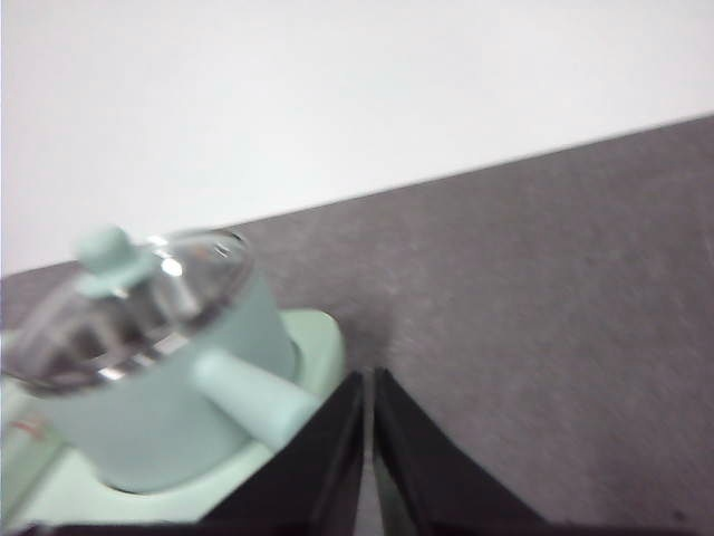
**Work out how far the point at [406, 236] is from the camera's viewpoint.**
61.0 cm

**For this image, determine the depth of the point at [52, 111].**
78.7 cm

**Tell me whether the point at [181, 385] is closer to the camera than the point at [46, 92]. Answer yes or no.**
Yes

